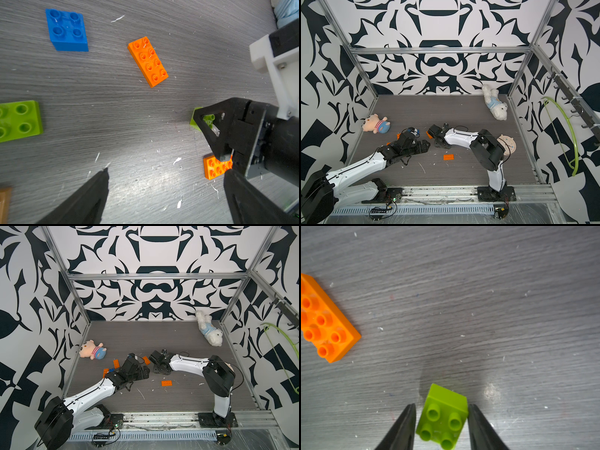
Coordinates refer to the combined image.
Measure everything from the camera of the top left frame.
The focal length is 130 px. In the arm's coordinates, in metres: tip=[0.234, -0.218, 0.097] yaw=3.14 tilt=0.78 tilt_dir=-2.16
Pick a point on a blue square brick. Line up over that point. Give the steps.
Blue square brick: pixel (67, 29)
Spot straight below the gripper: (134, 158)
Gap right in the image ≈ -0.082 m
Gap up in the image ≈ 0.132 m
Image right, in the arm's axes = (cos(yaw), sin(yaw)) = (cos(3.14), sin(3.14)) = (-1.000, 0.002)
Image up, in the arm's axes = (-sin(yaw), cos(yaw)) = (-0.002, -1.000)
Move = gap right × image right + gap up × image up = -0.082 × (-1.000, 0.002) + 0.132 × (-0.002, -1.000) = (0.082, -0.132) m
Goal = tip + move = (0.234, -0.218) + (0.082, -0.132) = (0.316, -0.350) m
Distance to move = √(0.082² + (-0.132)²) = 0.155 m
Already lined up (within 0.02 m)? 0.155 ≥ 0.02, so no
